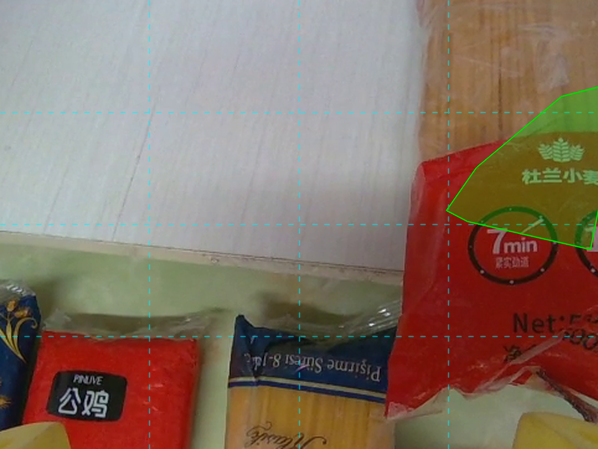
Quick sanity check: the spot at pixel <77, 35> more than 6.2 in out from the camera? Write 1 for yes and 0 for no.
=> 1
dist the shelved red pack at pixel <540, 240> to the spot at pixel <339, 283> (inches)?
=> approx. 4.8 in
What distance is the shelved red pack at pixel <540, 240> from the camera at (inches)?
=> approx. 4.8 in
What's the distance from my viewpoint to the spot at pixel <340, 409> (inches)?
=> approx. 7.1 in
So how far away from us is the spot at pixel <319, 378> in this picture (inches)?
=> approx. 7.4 in
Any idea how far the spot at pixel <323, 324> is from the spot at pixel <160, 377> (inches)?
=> approx. 3.0 in
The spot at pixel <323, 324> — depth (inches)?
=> approx. 8.9 in
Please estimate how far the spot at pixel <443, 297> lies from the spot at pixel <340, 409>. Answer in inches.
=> approx. 2.9 in
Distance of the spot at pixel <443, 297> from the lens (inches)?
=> approx. 5.2 in
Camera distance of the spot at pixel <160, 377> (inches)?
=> approx. 8.2 in
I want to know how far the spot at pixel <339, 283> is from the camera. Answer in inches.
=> approx. 9.2 in
